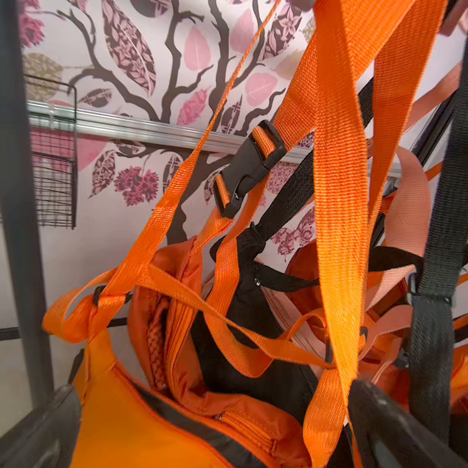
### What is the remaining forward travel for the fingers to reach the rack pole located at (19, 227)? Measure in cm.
7.7 cm.

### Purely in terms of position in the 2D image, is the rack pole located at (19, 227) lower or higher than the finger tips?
Higher.

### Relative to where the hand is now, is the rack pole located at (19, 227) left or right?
Left.

